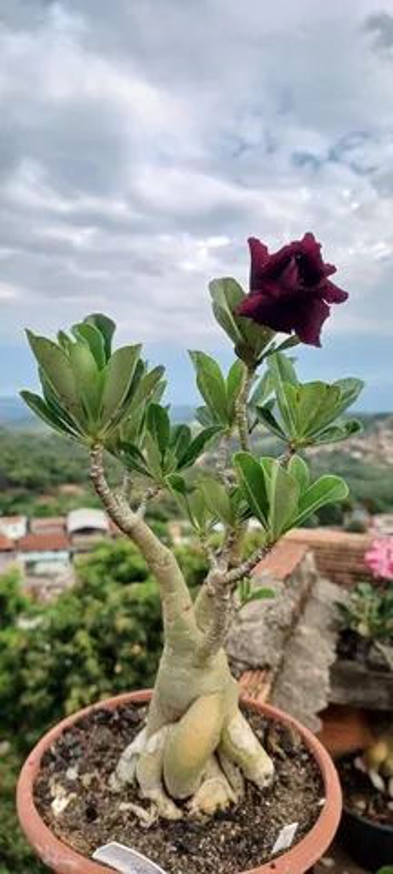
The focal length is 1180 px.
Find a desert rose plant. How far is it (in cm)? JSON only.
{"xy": [208, 496], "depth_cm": 81.1}
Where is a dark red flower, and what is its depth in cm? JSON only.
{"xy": [292, 288], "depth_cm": 76.7}
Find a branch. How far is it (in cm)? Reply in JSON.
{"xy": [151, 556], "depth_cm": 88.6}
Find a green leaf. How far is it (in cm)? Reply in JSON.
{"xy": [57, 372], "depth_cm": 75.9}
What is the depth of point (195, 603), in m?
0.929
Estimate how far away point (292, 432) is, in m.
0.839
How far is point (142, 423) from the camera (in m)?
0.864
